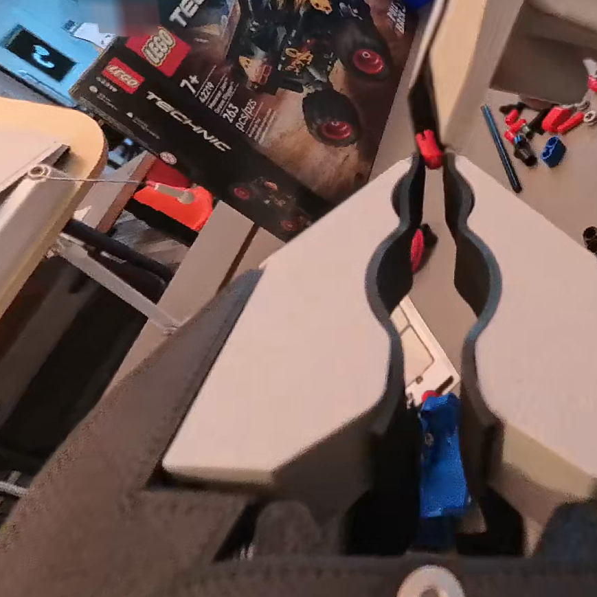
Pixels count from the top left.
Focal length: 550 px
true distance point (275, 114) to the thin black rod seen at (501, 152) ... 6.6 in
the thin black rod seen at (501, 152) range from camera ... 11.7 in
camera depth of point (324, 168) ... 15.9 in
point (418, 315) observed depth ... 11.8 in
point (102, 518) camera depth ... 2.8 in
